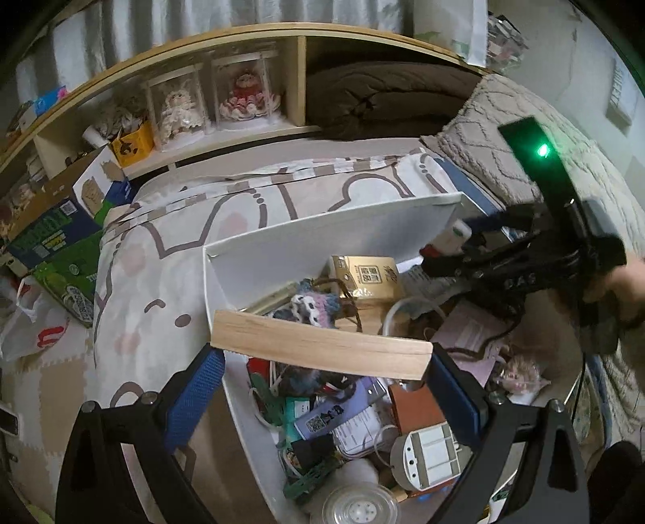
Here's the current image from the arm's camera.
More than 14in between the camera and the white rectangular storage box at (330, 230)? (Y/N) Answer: N
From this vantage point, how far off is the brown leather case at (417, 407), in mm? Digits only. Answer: 165
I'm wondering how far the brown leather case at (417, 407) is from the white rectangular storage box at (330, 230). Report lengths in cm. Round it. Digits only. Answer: 17
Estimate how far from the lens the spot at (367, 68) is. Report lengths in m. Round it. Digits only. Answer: 0.42
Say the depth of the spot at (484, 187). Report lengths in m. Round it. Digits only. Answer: 0.50
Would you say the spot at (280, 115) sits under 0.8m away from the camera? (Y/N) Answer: Y
